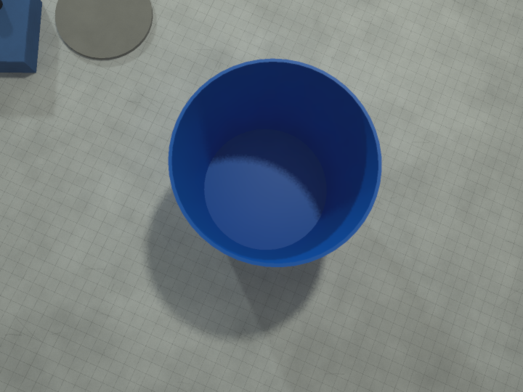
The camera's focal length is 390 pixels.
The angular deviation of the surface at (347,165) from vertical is 6 degrees.
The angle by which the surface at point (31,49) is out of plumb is 0 degrees.
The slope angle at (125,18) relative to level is 0 degrees.
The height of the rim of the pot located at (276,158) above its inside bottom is 11.8 cm.
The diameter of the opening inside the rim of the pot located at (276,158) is 14.5 cm.
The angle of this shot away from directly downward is 9 degrees.
